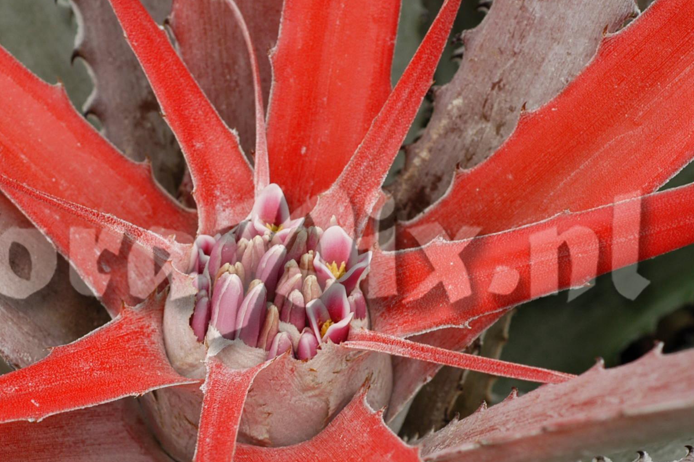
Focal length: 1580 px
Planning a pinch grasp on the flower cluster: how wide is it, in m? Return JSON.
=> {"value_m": 0.056}
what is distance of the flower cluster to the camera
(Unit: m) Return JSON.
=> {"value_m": 0.537}
